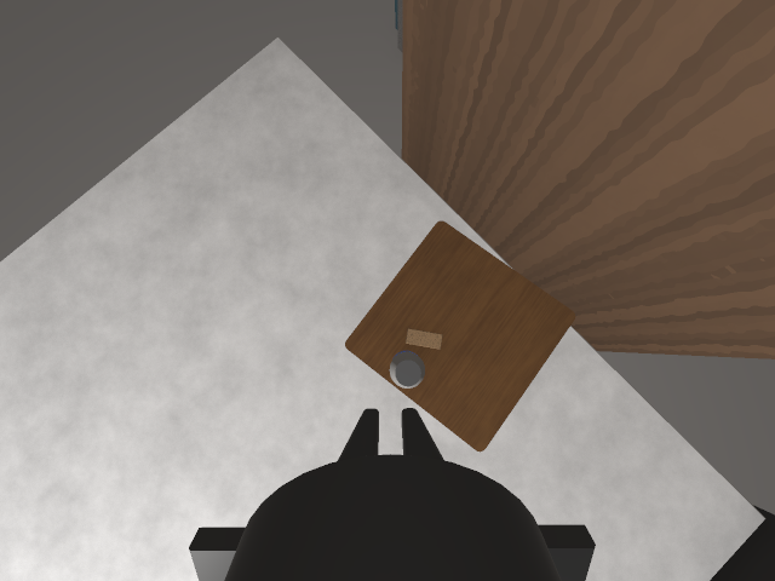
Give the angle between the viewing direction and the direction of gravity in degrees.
9°.
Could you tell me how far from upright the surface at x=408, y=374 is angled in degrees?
90°.
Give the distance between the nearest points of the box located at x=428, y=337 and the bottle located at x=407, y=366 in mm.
10 millimetres.
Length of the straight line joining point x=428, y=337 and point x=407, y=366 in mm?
118 millimetres.
